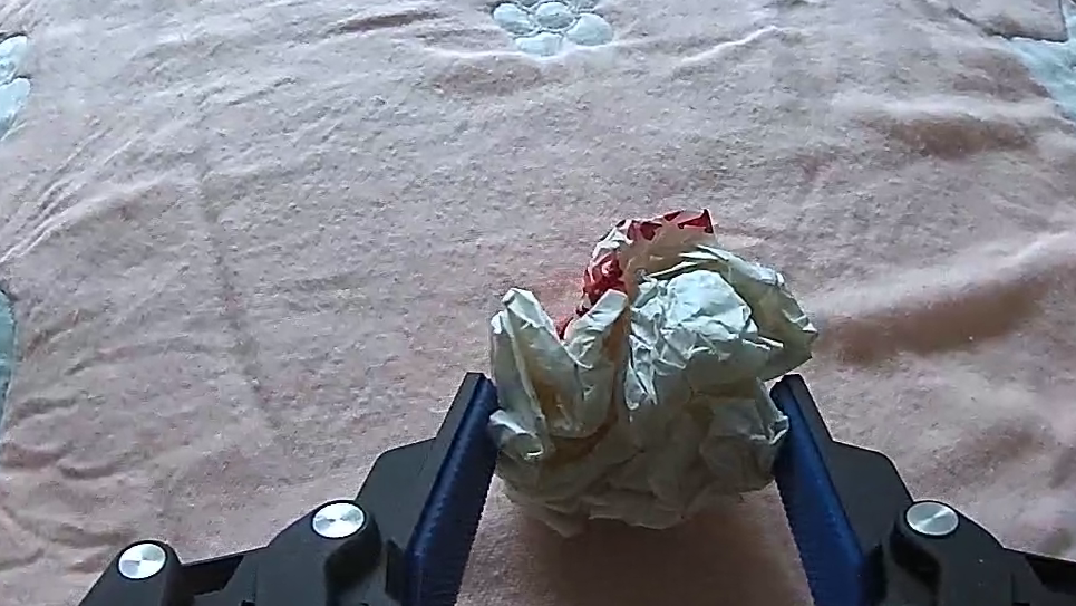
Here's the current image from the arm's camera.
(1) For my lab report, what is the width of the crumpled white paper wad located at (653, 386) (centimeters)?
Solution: About 5.4 cm, judging by the image.
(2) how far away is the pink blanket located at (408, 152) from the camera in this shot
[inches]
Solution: Maybe 7.1 in.
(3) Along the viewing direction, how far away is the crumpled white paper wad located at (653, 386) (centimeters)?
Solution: Roughly 10.4 cm from the viewpoint.
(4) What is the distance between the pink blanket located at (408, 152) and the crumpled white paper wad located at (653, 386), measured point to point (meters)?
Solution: My estimate is 0.109 m.
